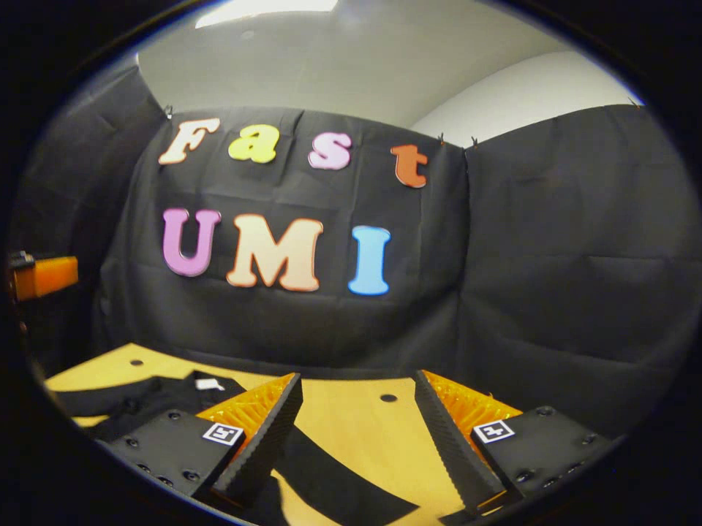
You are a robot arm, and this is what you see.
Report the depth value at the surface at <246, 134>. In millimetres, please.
928 mm

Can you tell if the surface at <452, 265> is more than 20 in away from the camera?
yes

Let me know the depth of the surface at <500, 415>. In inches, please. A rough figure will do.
3 in

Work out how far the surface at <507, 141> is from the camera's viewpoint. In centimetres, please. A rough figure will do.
93 cm

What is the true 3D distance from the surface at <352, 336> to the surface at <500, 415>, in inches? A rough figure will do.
35 in

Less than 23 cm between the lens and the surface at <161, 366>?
no

